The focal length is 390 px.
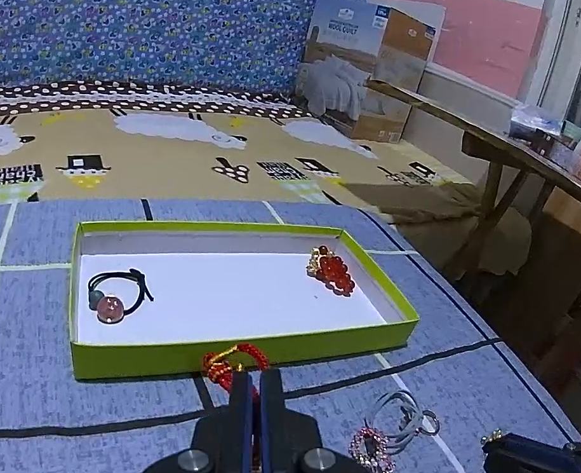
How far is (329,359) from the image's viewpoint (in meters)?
0.30

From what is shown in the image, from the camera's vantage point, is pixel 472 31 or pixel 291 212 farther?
pixel 472 31

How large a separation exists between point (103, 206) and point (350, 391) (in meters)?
0.32

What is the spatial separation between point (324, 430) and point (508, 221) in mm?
1067

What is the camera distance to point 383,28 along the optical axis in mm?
1177

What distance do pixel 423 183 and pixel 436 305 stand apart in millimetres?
755

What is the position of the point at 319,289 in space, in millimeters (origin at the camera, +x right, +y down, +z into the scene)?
(29, 51, 376)

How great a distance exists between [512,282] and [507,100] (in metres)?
0.64

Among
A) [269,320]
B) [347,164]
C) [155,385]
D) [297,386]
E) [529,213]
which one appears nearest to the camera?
[155,385]

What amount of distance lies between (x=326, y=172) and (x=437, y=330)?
24.76 inches

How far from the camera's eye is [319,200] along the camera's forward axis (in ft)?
2.50

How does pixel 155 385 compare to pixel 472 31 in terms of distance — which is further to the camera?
pixel 472 31

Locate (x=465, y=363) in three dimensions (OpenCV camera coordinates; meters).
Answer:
(0.170, 0.117, 0.335)

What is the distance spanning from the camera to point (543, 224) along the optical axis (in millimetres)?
1161

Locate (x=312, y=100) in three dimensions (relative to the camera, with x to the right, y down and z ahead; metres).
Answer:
(0.096, -0.547, 1.512)

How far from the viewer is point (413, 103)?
2.051 feet

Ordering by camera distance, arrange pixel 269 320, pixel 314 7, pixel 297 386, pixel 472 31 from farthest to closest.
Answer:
pixel 314 7, pixel 472 31, pixel 269 320, pixel 297 386

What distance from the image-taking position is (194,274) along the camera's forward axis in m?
0.34

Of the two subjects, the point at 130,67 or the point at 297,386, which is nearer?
the point at 297,386

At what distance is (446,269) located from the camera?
0.91m

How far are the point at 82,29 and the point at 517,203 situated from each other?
5.181ft

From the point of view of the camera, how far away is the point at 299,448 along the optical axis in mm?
82

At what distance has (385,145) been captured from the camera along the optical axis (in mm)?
1411
